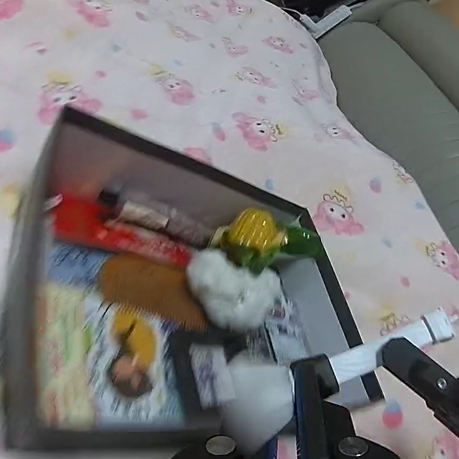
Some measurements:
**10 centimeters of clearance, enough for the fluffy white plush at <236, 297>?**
yes

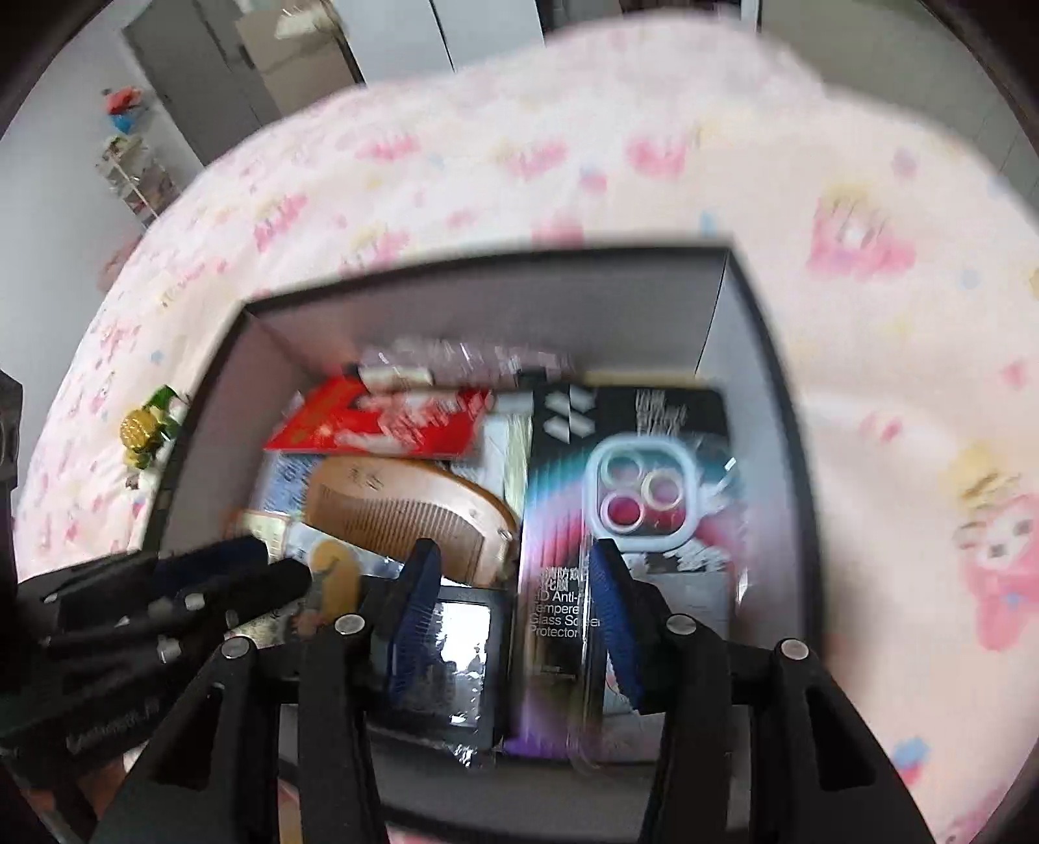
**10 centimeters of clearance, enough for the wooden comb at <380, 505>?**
yes

